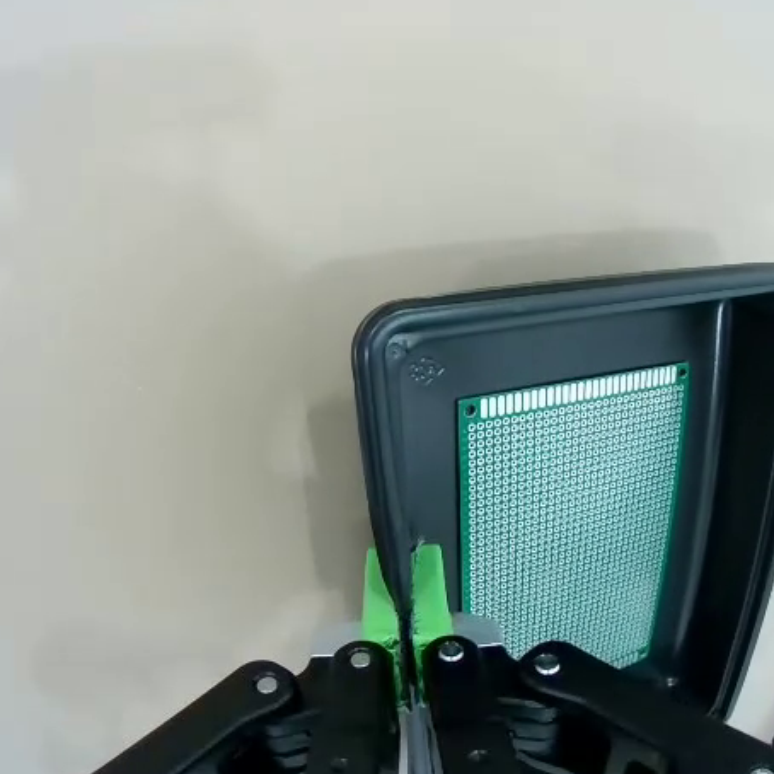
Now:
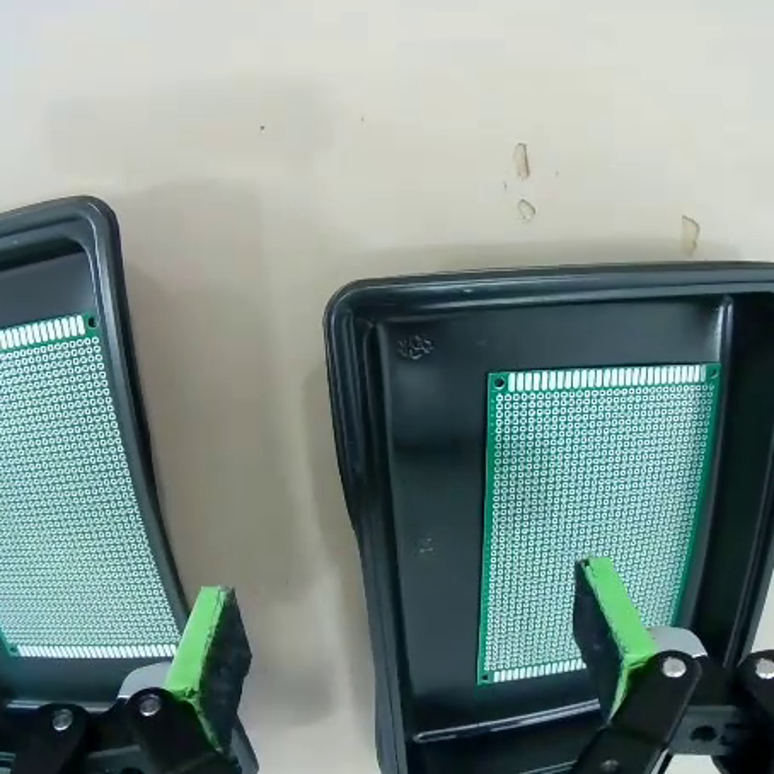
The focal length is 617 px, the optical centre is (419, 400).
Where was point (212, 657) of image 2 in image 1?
on the gripper
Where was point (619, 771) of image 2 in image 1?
on the gripper
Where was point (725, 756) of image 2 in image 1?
on the gripper
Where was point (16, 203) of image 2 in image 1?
out of view
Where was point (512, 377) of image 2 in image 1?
moved
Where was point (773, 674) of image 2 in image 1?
on the gripper
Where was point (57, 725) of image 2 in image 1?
on the gripper
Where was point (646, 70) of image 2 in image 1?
out of view
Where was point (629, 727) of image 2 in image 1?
on the gripper
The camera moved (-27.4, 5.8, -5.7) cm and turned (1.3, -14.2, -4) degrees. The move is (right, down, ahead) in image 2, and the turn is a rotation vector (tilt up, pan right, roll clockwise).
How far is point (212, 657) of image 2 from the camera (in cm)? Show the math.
In image 1: it moves with the camera, so can't triangulate
Depth by eye ≈ 10.7 cm
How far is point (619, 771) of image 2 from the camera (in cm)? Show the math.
In image 1: it moves with the camera, so can't triangulate
Depth by eye ≈ 7.3 cm
